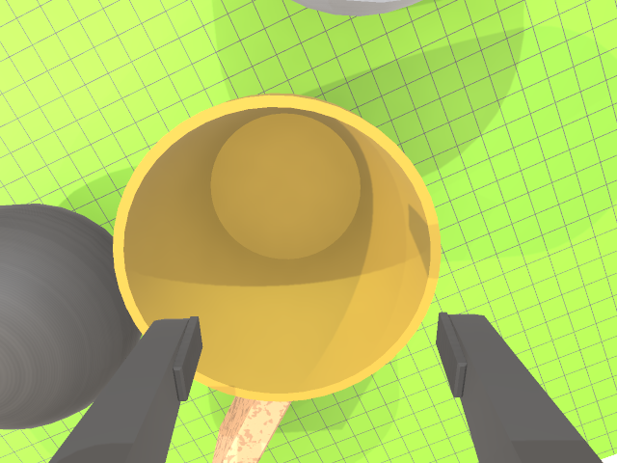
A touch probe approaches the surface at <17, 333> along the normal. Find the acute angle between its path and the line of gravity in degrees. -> 25
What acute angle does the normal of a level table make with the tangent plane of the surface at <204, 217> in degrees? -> 11
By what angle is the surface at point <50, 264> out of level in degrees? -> 63
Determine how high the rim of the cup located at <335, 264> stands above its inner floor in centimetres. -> 6.8
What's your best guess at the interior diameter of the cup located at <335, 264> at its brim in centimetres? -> 6.8
